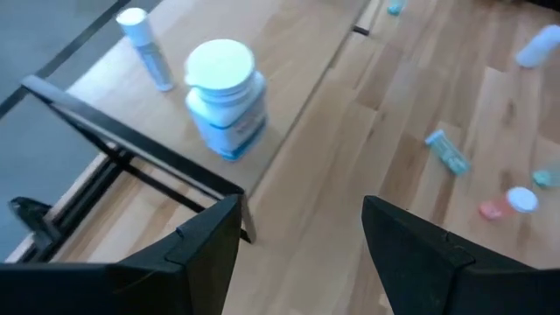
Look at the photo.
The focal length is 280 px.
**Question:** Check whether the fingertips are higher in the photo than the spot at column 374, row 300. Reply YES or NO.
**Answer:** YES.

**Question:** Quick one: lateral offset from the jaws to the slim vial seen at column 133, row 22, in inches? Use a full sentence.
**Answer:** With respect to the gripper tips, the lateral displacement of the slim vial seen at column 133, row 22 is 4.5 in to the left.

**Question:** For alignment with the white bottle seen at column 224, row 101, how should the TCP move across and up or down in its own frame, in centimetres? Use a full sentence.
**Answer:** In the gripper's own frame, pointing the fingers straight at the white bottle seen at column 224, row 101 calls for a shift of 4.4 cm to the left and 3.1 cm up.

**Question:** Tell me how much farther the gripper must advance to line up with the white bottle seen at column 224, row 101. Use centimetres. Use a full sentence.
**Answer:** Moving straight along its axis, the tool tip reaches the level of the white bottle seen at column 224, row 101 after 7.1 cm.

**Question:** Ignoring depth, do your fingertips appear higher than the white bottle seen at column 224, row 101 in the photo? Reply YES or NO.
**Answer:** NO.

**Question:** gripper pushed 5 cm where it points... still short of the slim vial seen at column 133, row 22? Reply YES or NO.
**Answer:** YES

